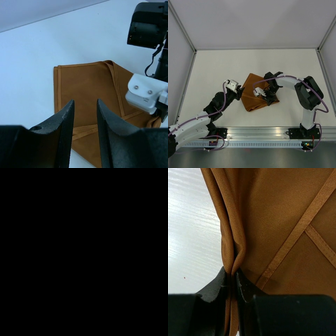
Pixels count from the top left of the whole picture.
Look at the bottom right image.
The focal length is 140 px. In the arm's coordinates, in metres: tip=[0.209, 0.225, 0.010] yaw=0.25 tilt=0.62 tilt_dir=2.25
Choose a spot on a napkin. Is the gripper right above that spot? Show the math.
Napkin: pixel (289, 220)
Where the gripper would land: (230, 270)
Gap right in the picture: about 0.053 m
Gap up in the picture: about 0.054 m
Picture right, in the arm's axes = (cos(yaw), sin(yaw)) = (cos(0.25), sin(0.25)) = (0.969, 0.247)
Picture up, in the arm's axes = (-sin(yaw), cos(yaw)) = (-0.247, 0.969)
Move = gap right * picture right + gap up * picture up = 0.053 * (0.969, 0.247) + 0.054 * (-0.247, 0.969) = (0.038, 0.065) m
New position = tip + move = (0.209, 0.225) + (0.038, 0.065) = (0.247, 0.290) m
Distance to move = sqrt(0.038^2 + 0.065^2) = 0.075 m
Lined up (within 0.02 m)? 0.075 >= 0.02, so no
